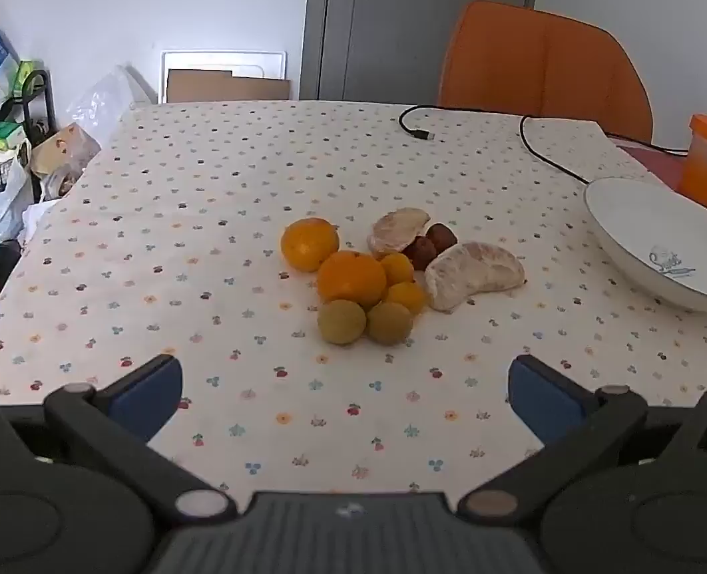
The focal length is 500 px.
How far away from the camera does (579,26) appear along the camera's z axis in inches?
32.66

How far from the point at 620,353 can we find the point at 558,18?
817mm

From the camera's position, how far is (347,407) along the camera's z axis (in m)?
0.258

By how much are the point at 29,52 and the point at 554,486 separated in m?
2.073

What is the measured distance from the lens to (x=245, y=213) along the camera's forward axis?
395 mm

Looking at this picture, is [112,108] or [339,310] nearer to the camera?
[339,310]

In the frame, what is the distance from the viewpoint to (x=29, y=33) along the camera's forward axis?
1.391 meters

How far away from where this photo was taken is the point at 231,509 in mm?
63

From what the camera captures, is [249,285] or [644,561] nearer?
[644,561]

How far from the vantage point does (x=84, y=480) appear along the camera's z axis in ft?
0.200

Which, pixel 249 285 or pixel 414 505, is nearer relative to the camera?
pixel 414 505

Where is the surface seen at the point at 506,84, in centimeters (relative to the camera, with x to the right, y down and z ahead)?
(28.1, -36.6, 82.1)

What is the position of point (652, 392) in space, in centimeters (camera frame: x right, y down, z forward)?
(19.6, 7.3, 28.0)

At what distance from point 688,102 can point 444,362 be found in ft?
3.866

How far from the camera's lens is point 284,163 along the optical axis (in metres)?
0.471

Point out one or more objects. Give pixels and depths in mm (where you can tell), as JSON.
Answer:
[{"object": "orange chair", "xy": [545, 67], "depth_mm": 851}, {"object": "worktop", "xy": [220, 210], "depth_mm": 393}, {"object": "black cable", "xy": [421, 134]}, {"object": "large orange", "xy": [350, 278], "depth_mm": 299}, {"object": "peeled pomelo wedge", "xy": [472, 275], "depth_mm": 342}]

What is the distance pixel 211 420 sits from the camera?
240 mm

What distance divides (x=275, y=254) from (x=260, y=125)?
0.259m
